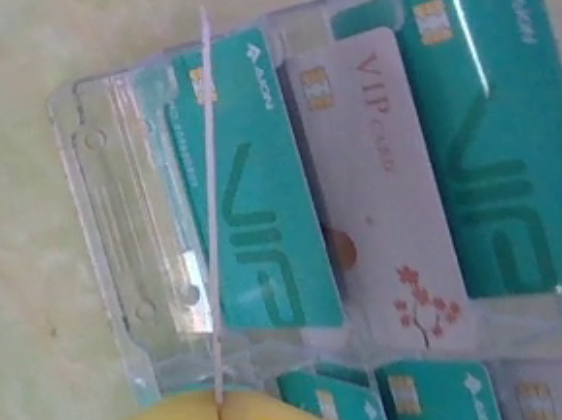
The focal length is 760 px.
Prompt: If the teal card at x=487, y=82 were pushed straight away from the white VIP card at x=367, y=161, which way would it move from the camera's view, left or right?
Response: Right

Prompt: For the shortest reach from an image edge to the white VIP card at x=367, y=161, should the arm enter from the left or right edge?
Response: Right

